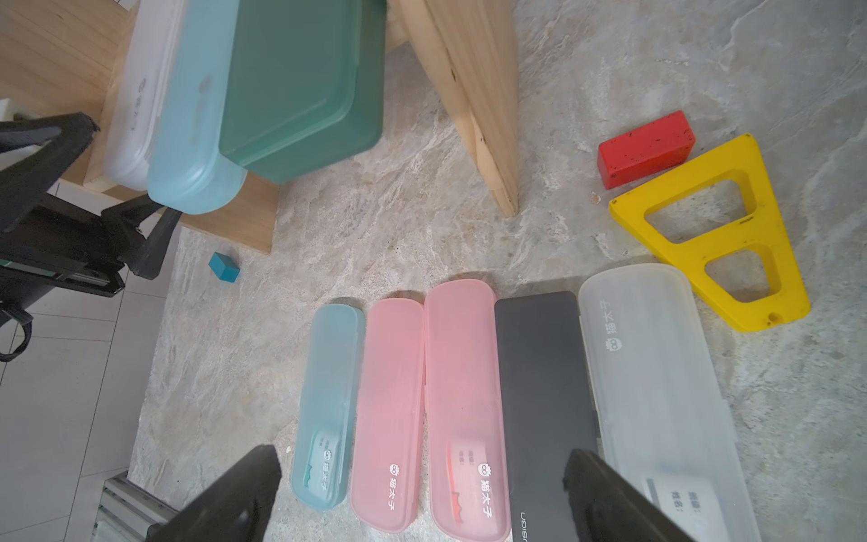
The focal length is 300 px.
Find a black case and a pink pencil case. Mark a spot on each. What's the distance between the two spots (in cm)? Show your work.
Black case: pixel (549, 416), depth ~ 24.8 cm
Pink pencil case: pixel (386, 461), depth ~ 31.7 cm
Difference in the image plane ~ 15.7 cm
Depth difference = 31.7 - 24.8 = 6.9 cm
Straight-line distance = sqrt(difference in the image plane**2 + depth difference**2) = sqrt(15.7**2 + 6.9**2) = 17.1 cm
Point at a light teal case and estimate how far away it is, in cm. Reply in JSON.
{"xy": [329, 392], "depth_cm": 36.9}
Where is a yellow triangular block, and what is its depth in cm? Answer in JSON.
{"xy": [733, 161], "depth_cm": 22.8}
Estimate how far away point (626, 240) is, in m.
0.263
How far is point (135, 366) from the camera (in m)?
0.661
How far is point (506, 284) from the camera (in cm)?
30.4
